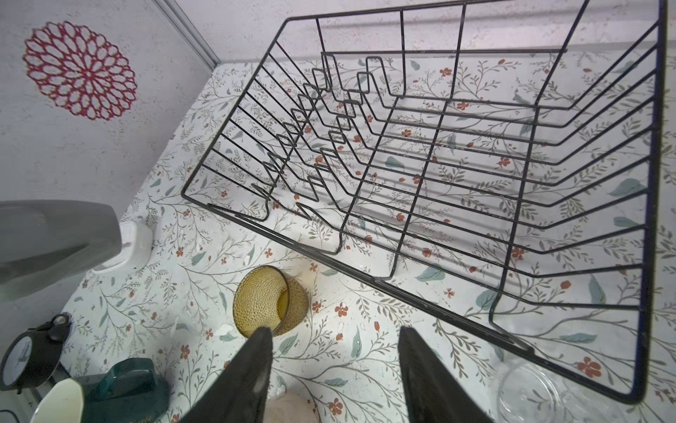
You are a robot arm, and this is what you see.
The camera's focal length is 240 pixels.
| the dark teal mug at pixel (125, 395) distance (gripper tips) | 36.4cm |
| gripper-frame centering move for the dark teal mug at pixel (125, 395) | left by 26.0cm / down by 23.5cm |
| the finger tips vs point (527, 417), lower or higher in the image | higher |
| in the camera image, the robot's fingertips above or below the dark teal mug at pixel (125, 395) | above |
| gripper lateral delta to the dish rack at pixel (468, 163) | right by 18.3cm |
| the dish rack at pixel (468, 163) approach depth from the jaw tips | 25.9cm |
